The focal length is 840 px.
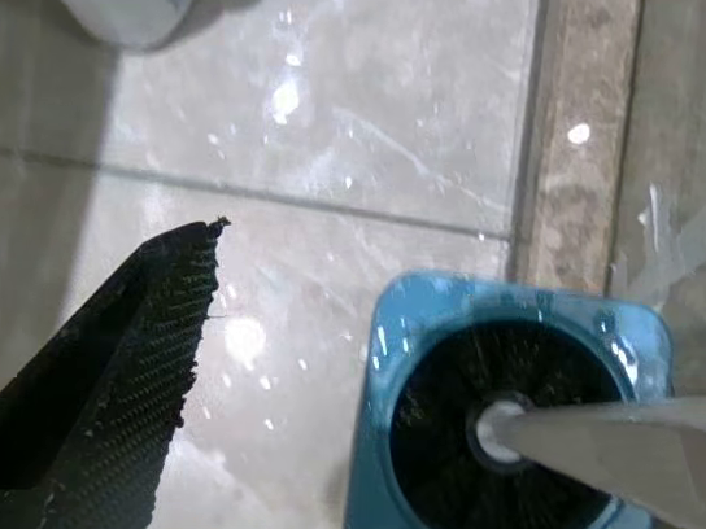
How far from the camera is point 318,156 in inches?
18.08

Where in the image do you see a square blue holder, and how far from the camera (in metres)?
(393, 527), 0.267 metres

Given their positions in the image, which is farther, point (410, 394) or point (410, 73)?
point (410, 73)

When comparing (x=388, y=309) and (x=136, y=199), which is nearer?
(x=388, y=309)

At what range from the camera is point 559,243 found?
403 millimetres

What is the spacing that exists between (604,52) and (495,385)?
21.3 centimetres

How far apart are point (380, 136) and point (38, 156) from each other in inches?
7.11

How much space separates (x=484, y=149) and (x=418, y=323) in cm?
21.0

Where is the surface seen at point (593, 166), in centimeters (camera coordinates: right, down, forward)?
(11.9, -4.8, 40.6)

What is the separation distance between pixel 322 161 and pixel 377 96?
1.83 inches

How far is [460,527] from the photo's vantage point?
0.886 ft

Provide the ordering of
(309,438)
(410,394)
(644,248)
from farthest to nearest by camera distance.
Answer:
1. (309,438)
2. (644,248)
3. (410,394)

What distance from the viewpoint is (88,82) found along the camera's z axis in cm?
46.5

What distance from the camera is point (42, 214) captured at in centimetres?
45.8

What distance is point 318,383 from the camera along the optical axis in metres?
0.447

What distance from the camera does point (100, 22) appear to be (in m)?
0.430

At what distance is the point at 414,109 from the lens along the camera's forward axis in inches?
18.16

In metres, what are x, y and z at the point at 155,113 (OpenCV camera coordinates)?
(-0.104, -0.080, 0.463)
